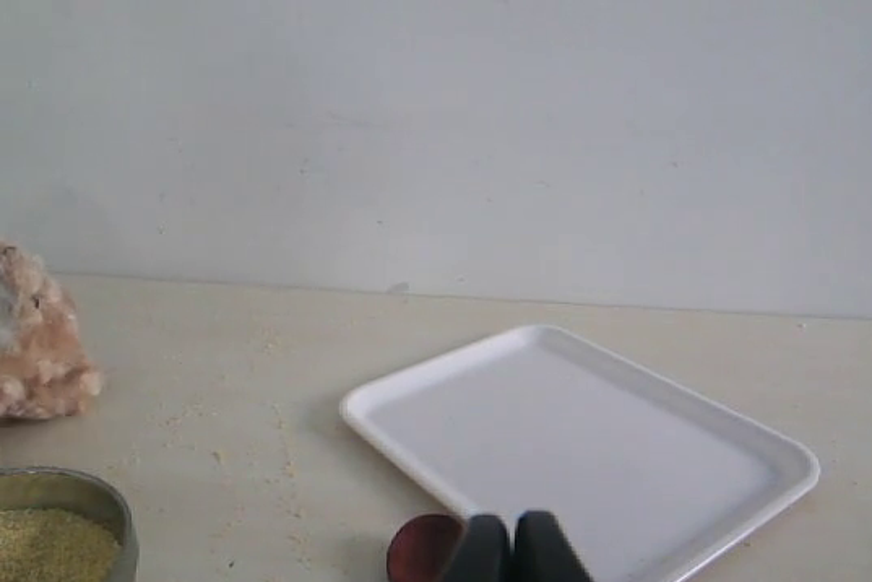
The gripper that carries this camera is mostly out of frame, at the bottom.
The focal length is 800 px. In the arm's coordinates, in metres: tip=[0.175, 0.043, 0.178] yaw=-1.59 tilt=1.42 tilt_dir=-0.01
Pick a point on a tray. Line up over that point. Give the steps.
Tray: at (528, 418)
Going straight down, the gripper lands: below the picture
Gap right in the picture ≈ 0.005 m
Gap up in the picture ≈ 0.353 m
Picture right, in the arm's axes = (cos(yaw), sin(yaw)) = (cos(-1.59), sin(-1.59)) = (-0.019, -1.000)
Picture up, in the arm's axes = (-sin(yaw), cos(yaw)) = (1.000, -0.019)
Move = gap right × picture right + gap up × picture up = 0.005 × (-0.019, -1.000) + 0.353 × (1.000, -0.019) = (0.353, -0.012) m
New position = tip + move = (0.175, 0.043) + (0.353, -0.012) = (0.528, 0.031) m
Length of the move = √(0.353² + (-0.012)²) = 0.353 m
Lined up to begin with (within 0.02 m)? 0.353 ≥ 0.02, so no
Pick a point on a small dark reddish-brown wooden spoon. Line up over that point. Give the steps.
Small dark reddish-brown wooden spoon: at (424, 545)
Going straight down, the gripper lands: below the picture
Gap right in the picture ≈ -0.048 m
Gap up in the picture ≈ 0.209 m
Picture right, in the arm's axes = (cos(yaw), sin(yaw)) = (cos(-1.59), sin(-1.59)) = (-0.019, -1.000)
Picture up, in the arm's axes = (-sin(yaw), cos(yaw)) = (1.000, -0.019)
Move = gap right × picture right + gap up × picture up = -0.048 × (-0.019, -1.000) + 0.209 × (1.000, -0.019) = (0.210, 0.044) m
New position = tip + move = (0.175, 0.043) + (0.210, 0.044) = (0.385, 0.087) m
Length of the move = √(0.210² + 0.044²) = 0.215 m
Lined up to begin with (within 0.02 m)? 0.215 ≥ 0.02, so no
